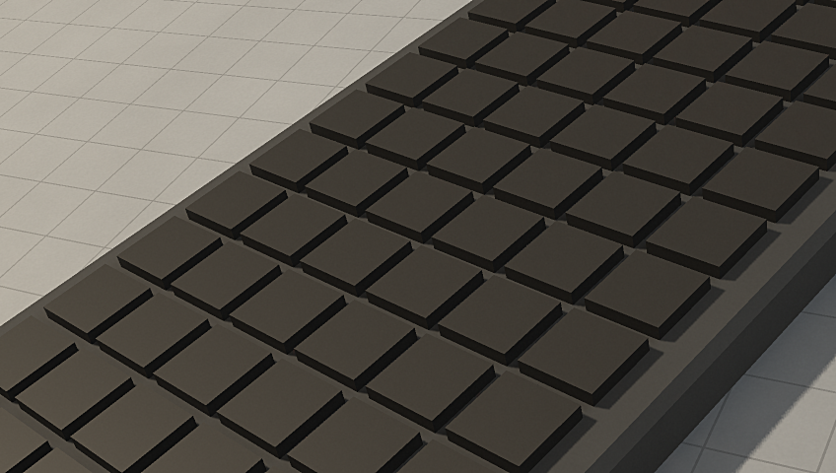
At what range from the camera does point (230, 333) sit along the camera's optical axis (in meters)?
0.248

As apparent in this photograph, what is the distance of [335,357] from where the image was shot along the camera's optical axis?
236 millimetres

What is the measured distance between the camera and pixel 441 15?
0.374m

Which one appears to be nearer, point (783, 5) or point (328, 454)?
point (328, 454)

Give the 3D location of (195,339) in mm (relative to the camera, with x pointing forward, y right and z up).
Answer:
(252, -43, -20)

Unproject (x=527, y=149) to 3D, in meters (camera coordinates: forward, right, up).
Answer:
(0.279, 0.023, 0.019)

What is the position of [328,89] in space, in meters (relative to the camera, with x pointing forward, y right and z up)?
(0.352, -0.024, 0.040)

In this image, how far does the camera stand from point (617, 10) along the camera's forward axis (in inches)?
12.79

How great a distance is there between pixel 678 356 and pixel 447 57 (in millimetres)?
121

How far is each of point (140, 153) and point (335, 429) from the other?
0.483ft

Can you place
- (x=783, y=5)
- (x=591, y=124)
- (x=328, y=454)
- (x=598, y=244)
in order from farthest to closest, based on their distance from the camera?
(x=783, y=5) > (x=591, y=124) > (x=598, y=244) > (x=328, y=454)

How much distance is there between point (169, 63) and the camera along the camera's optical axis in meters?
0.383

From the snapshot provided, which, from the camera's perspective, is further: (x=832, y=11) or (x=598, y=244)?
(x=832, y=11)

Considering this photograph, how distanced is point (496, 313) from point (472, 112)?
2.80 inches

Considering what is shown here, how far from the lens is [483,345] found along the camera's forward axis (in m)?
0.231

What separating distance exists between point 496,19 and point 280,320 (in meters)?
0.117

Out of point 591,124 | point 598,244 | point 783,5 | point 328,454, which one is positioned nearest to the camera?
point 328,454

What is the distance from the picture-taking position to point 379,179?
0.918 ft

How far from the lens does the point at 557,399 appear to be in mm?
216

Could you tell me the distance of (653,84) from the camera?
0.289m

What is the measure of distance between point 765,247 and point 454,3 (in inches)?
6.39

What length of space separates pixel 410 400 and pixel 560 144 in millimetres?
79

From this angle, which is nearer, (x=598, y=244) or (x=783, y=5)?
(x=598, y=244)
